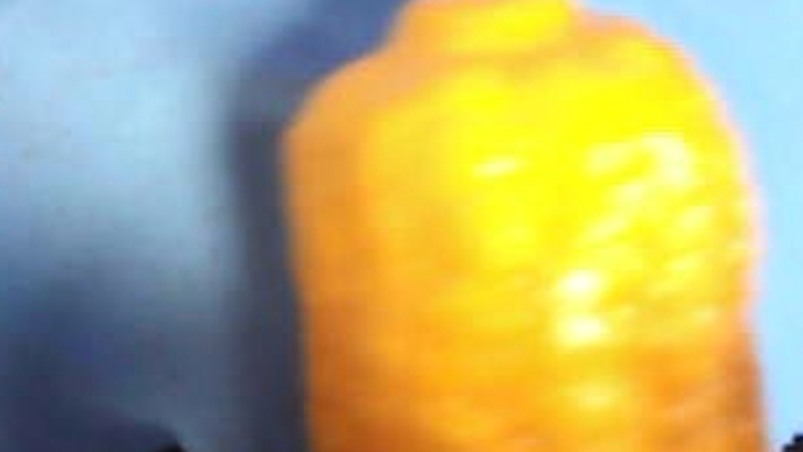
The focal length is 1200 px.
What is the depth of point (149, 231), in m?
0.131
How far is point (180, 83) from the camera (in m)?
0.133
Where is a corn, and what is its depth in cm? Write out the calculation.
Position in the image: (516, 186)
Edge pixels: (314, 436), (757, 386)
Size in the image = sqrt((757 - 314)**2 + (436 - 386)**2) = 446 px
Physical size ~ 4.2 cm
Distance from the camera = focal length * physical size / size in the image = 1200 * 4.2 / 446 = 11.3 cm
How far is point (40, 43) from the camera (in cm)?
12.4
